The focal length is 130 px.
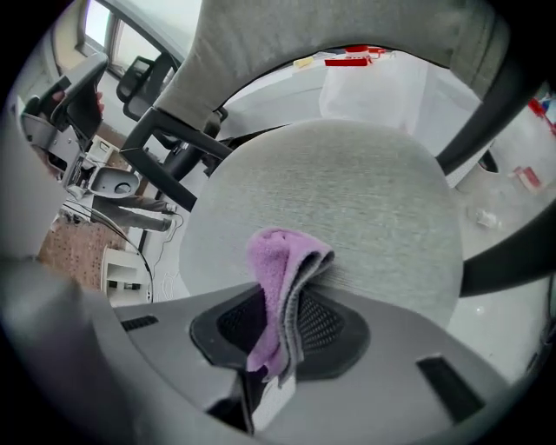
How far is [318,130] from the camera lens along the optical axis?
0.592 ft

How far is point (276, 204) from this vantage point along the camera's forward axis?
0.161 meters

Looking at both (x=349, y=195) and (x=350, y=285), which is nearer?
(x=350, y=285)

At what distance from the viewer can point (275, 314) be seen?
0.089 metres

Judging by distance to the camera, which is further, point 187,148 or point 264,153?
point 187,148

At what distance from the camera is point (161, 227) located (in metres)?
1.200

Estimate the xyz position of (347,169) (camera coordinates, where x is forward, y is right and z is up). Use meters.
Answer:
(0.138, 0.077, 0.059)

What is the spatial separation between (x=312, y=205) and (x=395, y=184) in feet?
0.308

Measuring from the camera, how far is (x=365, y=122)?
15.3 centimetres

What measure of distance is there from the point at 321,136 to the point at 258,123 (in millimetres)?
950

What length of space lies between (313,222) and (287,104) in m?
0.892

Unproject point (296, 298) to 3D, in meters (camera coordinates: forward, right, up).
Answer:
(0.091, 0.012, -0.059)

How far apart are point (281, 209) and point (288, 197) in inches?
0.64

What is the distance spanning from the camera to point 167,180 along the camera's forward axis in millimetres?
220

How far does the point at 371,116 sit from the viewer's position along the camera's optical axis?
0.263 m

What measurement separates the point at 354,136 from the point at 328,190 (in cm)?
9.7

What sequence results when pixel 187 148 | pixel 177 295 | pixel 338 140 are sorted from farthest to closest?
pixel 177 295 > pixel 187 148 > pixel 338 140

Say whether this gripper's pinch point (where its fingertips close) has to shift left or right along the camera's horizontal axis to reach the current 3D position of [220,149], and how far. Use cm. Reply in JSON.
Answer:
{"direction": "left", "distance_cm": 15.1}

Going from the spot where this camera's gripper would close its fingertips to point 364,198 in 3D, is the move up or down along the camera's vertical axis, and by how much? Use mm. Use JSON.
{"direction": "up", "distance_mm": 76}

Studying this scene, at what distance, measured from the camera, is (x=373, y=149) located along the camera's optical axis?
13.1cm

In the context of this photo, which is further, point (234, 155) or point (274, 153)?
point (234, 155)

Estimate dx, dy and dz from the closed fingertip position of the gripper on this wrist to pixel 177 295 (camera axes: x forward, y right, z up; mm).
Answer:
(935, -1065, -731)

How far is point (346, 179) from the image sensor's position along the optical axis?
0.440 feet

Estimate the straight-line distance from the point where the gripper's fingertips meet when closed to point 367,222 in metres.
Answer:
0.102

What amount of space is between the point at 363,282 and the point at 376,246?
34 mm

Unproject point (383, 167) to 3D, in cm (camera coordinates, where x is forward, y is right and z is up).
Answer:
(11.9, 11.6, 6.0)

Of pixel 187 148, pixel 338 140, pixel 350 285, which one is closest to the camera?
pixel 350 285
